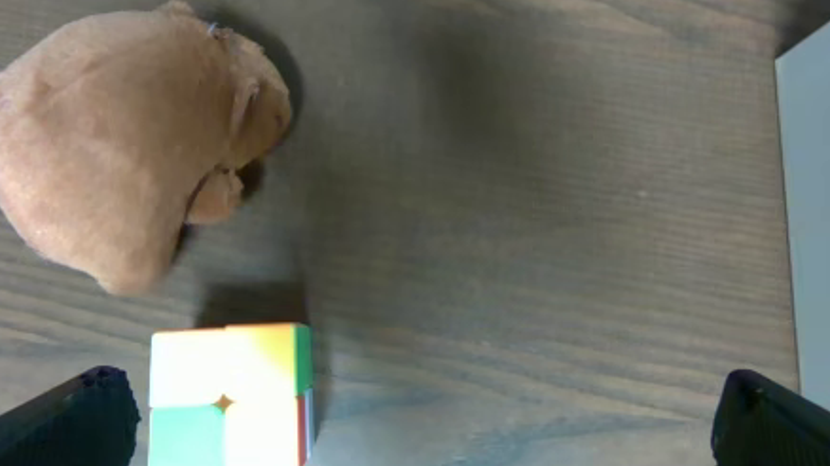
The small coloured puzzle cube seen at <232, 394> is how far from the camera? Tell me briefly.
20.5 centimeters from the camera.

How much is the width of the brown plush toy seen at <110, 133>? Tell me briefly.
The brown plush toy seen at <110, 133>: about 9.9 centimeters.

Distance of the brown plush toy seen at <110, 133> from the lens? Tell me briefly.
That's 19.4 centimeters.

